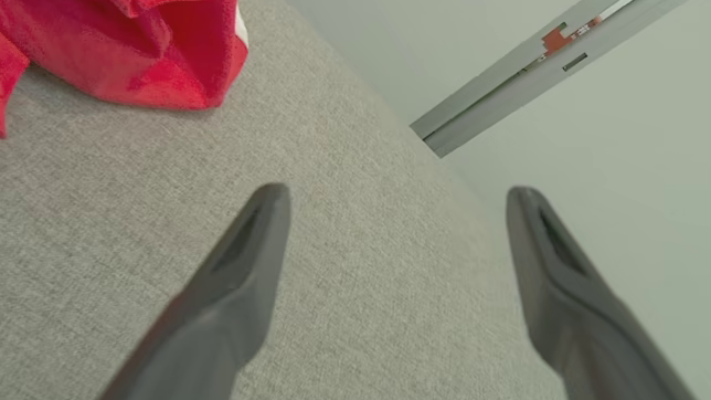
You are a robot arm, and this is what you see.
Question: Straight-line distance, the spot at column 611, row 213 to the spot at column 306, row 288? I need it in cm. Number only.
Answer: 71.9

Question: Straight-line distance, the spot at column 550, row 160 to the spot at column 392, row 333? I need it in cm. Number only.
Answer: 59.4

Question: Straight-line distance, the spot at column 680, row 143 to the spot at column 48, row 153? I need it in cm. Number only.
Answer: 79.7

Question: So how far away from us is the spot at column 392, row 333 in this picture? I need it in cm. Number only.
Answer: 28.1

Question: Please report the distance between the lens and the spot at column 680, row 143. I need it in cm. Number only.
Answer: 74.3

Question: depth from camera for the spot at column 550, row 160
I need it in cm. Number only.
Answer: 79.3

